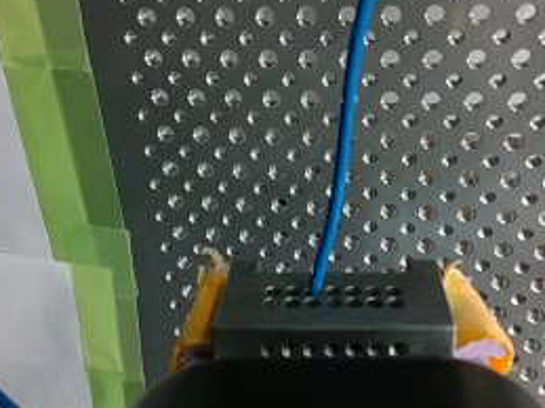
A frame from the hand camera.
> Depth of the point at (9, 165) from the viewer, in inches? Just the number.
15
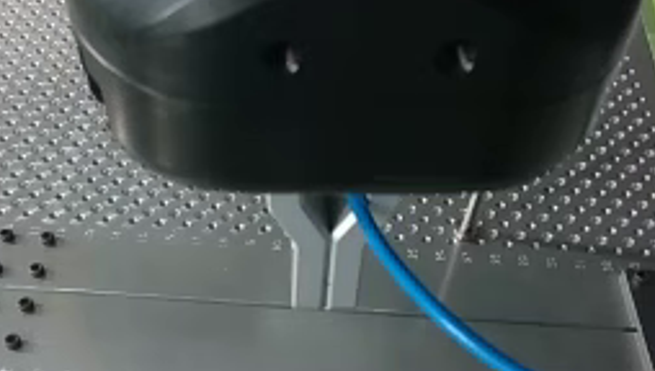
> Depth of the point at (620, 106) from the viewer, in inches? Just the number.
28
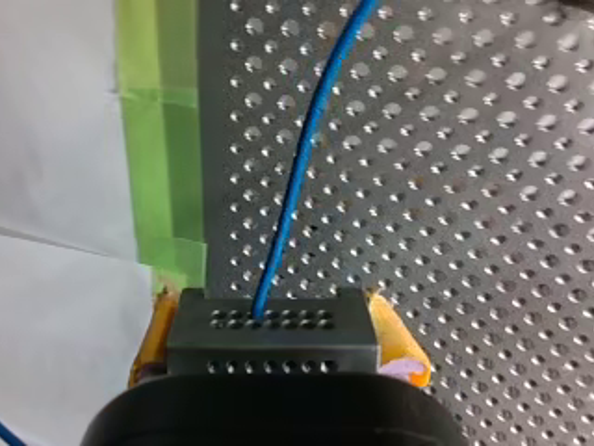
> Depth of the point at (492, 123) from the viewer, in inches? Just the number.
12
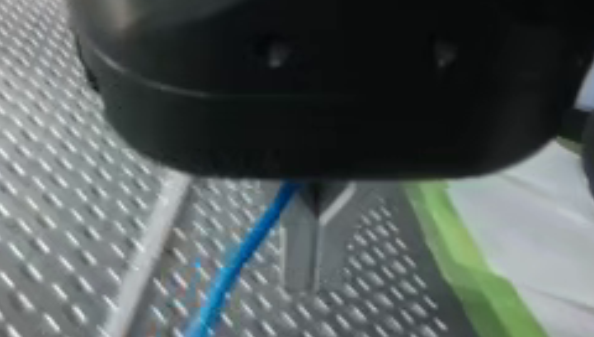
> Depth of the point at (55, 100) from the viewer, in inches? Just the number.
17
